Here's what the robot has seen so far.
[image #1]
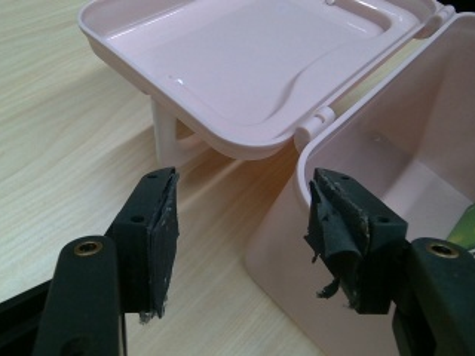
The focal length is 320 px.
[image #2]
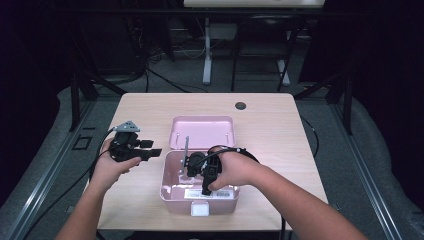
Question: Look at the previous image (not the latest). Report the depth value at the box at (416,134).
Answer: 30.8 cm

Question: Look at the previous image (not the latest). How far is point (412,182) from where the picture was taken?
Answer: 30.8 cm

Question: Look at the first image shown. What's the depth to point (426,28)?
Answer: 23.2 cm

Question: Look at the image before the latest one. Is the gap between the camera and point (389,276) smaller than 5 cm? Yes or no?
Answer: no

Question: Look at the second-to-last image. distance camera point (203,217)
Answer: 25.3 cm

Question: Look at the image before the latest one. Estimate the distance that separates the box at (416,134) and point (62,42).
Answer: 35.6 cm

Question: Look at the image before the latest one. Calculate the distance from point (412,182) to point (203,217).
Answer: 19.8 cm

